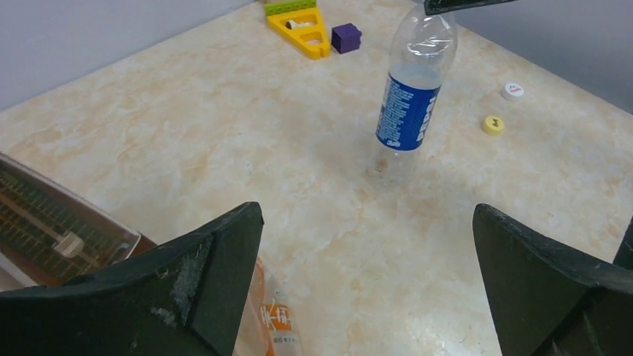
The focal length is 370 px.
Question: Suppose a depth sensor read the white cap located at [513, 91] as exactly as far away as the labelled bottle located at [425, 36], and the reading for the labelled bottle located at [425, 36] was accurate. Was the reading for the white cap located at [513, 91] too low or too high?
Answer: Too low

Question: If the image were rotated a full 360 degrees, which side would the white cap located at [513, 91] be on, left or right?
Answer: Right

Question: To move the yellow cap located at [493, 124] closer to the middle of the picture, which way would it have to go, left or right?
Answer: Left

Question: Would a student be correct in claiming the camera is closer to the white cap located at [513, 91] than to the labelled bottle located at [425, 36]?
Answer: No

